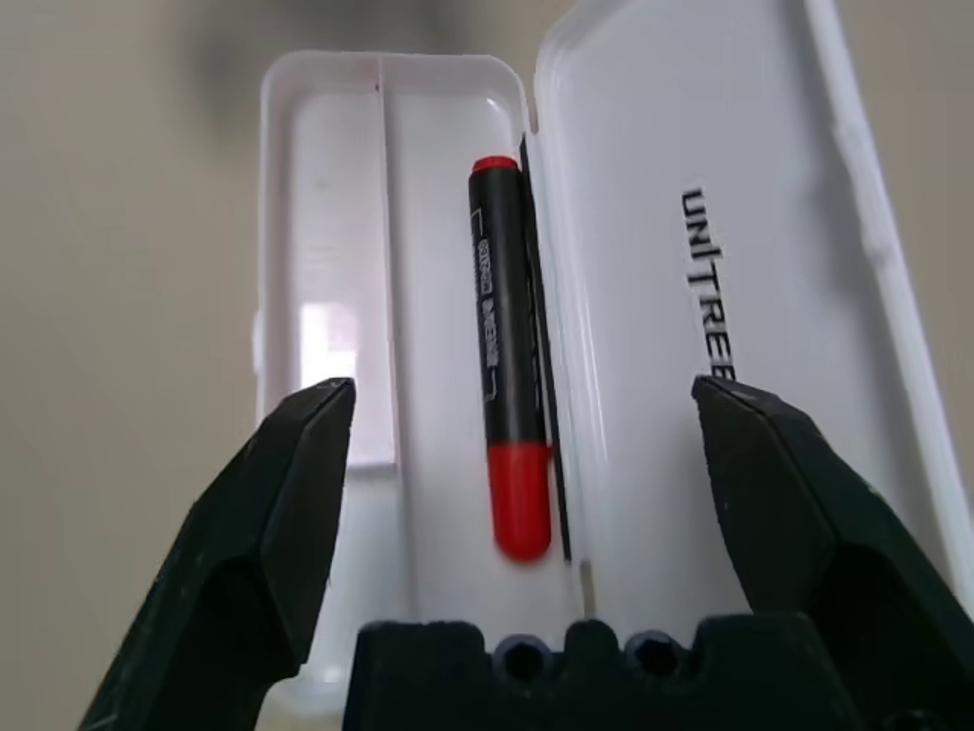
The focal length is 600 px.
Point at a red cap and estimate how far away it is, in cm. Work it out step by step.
Position in the image: (519, 463)
Endpoints: (519, 442), (519, 561)
Size in pixels = 561 − 442 = 119 px
Real size ≈ 3.3 cm
Depth = focal length × real size / size in pixels = 600 × 3.3 / 119 = 16.6 cm
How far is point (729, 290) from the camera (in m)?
0.141
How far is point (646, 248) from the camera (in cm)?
16.3
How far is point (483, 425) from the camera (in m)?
0.180
